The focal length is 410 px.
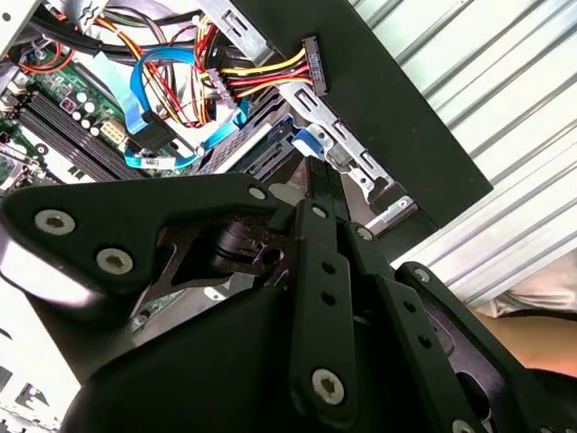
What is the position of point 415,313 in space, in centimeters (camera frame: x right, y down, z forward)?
(2.9, 2.2, 9.3)

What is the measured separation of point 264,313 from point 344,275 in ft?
0.069

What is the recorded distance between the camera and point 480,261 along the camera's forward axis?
461 millimetres

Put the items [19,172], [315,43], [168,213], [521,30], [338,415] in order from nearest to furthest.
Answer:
[338,415], [168,213], [315,43], [521,30], [19,172]

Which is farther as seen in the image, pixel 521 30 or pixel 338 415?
pixel 521 30

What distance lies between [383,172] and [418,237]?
0.148ft

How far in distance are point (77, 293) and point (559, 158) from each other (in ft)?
1.482

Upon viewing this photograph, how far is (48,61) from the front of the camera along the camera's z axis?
31.8 cm

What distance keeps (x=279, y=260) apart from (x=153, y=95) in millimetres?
294

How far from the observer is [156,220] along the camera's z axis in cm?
8.5

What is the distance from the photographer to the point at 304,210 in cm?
11.7

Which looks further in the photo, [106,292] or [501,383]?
[501,383]

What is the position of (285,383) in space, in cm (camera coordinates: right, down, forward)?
(0.0, 2.6, 6.4)

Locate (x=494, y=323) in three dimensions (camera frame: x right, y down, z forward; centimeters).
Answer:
(24.4, 12.7, 48.5)

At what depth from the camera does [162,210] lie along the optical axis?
0.290 feet

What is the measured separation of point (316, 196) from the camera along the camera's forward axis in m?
0.138

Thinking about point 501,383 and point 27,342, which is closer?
point 27,342

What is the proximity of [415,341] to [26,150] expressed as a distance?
399mm

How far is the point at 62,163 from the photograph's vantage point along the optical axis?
0.379 metres

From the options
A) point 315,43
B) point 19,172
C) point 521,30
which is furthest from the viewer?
point 19,172

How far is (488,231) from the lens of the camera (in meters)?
0.441

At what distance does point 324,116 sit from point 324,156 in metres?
0.028

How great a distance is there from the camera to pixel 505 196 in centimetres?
41.9
